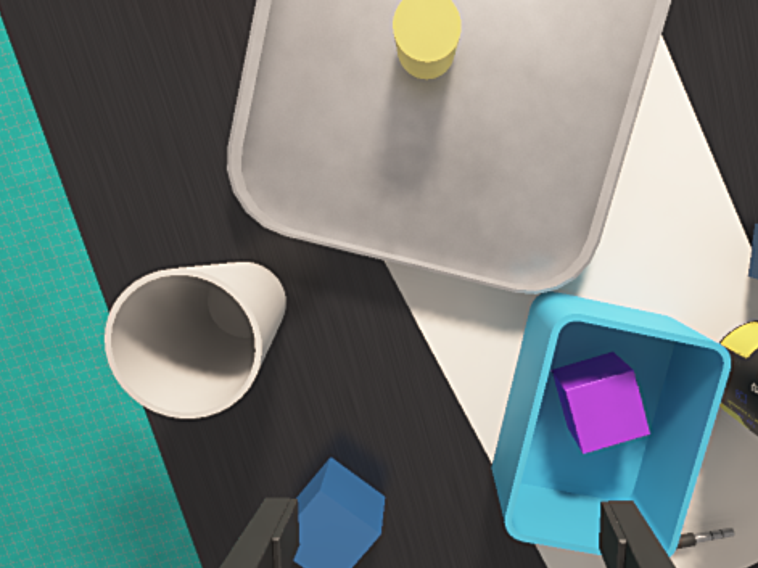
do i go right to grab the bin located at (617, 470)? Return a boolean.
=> True
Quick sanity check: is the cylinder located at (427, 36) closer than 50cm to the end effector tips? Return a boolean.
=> True
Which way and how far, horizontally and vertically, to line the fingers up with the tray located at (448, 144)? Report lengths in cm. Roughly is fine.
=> 0 left and 10 up
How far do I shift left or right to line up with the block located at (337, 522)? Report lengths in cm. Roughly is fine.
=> 7 left
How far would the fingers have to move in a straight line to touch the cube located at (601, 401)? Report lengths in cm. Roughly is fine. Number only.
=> 27
